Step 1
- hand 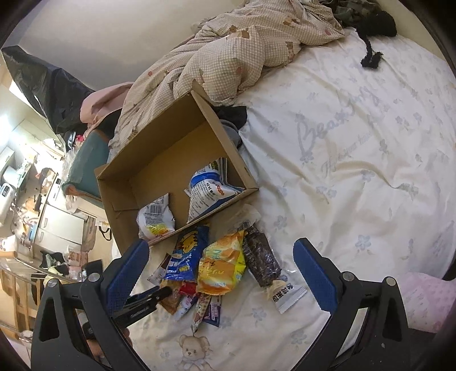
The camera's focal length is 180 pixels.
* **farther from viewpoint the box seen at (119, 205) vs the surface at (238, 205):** the box seen at (119, 205)
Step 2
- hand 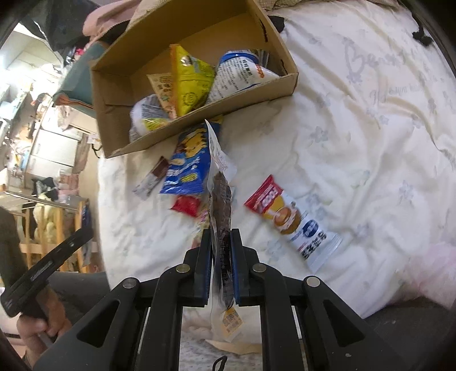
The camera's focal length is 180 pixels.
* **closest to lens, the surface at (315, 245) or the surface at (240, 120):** the surface at (315, 245)
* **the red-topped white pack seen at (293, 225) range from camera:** 16 centimetres
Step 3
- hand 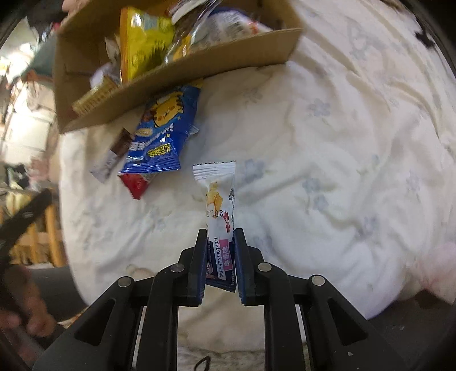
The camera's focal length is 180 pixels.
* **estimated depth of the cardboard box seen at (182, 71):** 13 centimetres
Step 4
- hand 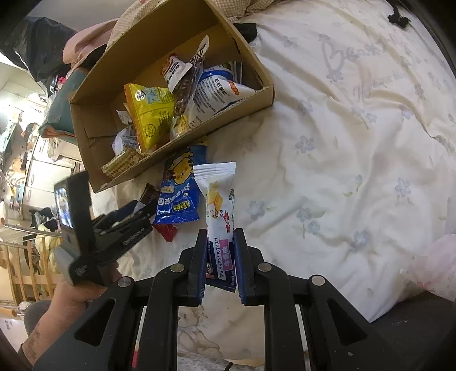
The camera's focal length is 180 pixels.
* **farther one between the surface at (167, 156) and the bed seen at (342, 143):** the surface at (167, 156)
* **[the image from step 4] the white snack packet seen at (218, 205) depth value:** 11 centimetres
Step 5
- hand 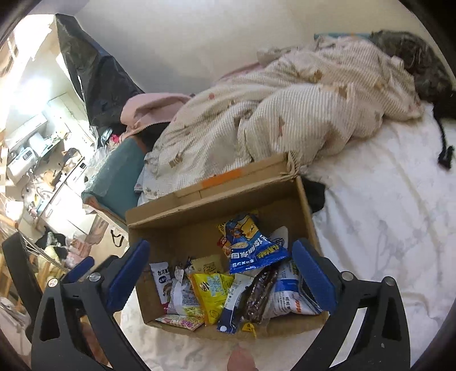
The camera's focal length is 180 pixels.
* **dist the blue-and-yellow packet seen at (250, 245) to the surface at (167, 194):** 27 centimetres
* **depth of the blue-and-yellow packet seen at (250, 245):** 22 centimetres
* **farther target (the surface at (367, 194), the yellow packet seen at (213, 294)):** the surface at (367, 194)
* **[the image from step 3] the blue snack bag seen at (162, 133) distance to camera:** 14 centimetres
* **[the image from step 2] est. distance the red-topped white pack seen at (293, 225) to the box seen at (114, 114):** 32 centimetres
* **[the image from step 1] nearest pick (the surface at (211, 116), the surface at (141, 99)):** the surface at (211, 116)
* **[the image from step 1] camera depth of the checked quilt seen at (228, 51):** 33 centimetres
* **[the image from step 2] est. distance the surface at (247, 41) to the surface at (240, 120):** 14 centimetres
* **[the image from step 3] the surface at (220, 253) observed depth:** 10 centimetres
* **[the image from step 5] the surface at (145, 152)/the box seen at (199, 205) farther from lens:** the surface at (145, 152)
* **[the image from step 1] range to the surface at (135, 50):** 104 centimetres
